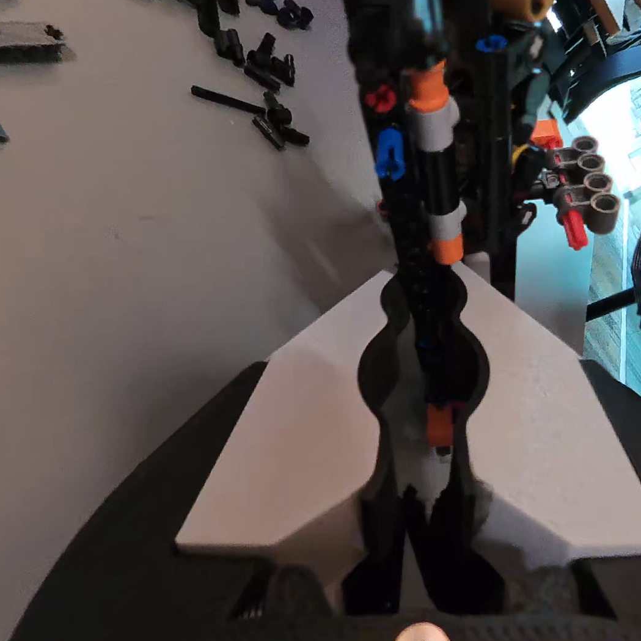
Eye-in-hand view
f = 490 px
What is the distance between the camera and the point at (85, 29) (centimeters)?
19.0 cm
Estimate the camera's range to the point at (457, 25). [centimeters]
8.1 cm
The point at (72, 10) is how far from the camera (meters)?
0.190 m
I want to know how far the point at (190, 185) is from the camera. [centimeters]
19.2 cm
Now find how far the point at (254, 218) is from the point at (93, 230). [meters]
0.059 m
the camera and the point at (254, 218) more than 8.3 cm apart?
Yes
